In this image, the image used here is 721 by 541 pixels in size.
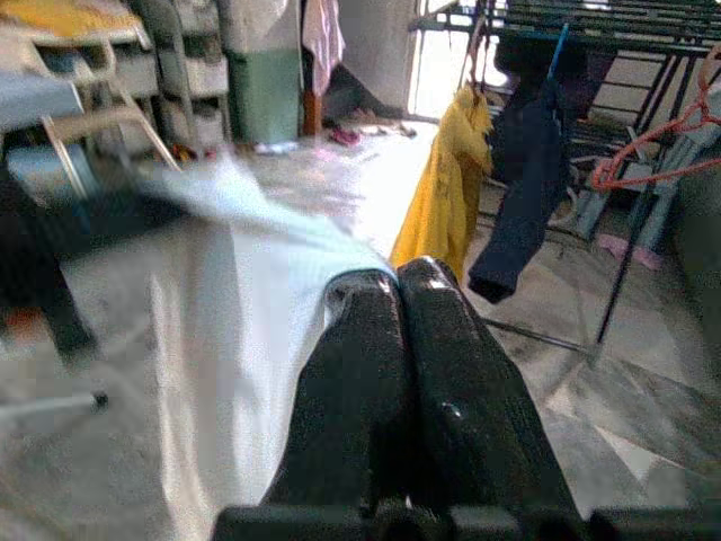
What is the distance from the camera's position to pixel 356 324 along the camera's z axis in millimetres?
67

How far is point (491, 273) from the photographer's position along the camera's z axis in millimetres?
748

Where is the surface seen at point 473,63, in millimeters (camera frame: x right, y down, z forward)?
(195, -350, 785)

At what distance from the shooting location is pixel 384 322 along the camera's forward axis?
68mm

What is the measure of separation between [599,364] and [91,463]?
1252 millimetres

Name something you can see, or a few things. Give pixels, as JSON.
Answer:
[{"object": "orange hanger", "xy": [653, 159]}]

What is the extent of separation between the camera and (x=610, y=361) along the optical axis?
1.244 metres

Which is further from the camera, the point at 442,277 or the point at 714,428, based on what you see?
the point at 714,428

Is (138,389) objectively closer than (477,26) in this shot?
No

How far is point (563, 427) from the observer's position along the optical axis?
1.053 m

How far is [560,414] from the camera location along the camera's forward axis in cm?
108.5

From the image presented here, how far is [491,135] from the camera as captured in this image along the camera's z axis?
0.791 metres

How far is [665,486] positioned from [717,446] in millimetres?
203

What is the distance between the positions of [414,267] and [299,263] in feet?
0.089

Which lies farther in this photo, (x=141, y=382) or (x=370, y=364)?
(x=141, y=382)

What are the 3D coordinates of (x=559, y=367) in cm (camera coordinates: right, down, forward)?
(53.1, 27.7, 120.9)

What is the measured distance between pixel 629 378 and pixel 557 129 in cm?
79.1

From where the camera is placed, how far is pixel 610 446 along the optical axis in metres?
1.017
